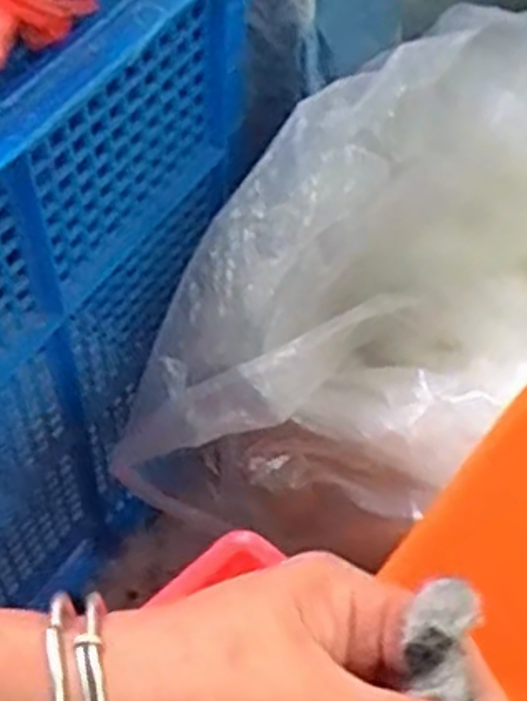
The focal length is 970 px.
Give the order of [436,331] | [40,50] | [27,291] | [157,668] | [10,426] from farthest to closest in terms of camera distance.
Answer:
[436,331] > [10,426] > [27,291] > [40,50] > [157,668]

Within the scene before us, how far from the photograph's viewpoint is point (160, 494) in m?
0.752

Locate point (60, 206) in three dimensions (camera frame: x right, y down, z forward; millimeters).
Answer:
(-125, -87, 601)

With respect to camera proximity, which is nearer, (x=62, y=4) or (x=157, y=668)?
(x=157, y=668)

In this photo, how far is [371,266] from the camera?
0.710 m

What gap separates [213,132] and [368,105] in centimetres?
13.0

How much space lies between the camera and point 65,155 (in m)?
0.583

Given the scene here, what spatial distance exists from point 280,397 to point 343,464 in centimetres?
7.3

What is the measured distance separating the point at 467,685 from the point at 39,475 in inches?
20.18

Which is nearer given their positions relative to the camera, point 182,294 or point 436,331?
point 182,294

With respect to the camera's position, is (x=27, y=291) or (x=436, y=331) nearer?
(x=27, y=291)

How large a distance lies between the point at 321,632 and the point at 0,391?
412mm

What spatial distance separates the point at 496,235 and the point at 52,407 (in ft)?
1.240

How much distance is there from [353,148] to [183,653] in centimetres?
42.2

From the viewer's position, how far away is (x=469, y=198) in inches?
29.83

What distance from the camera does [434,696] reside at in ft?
0.915

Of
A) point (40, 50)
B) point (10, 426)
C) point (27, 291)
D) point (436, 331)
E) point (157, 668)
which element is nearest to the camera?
point (157, 668)

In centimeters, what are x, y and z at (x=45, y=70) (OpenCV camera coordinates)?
(-12.1, -15.3, 54.9)

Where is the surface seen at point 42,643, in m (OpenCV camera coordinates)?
(-0.068, 0.091, 0.289)

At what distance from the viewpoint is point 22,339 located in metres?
0.632

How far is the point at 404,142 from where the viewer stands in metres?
0.663

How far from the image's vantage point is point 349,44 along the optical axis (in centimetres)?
79.3

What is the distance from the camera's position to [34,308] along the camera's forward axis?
2.055 feet
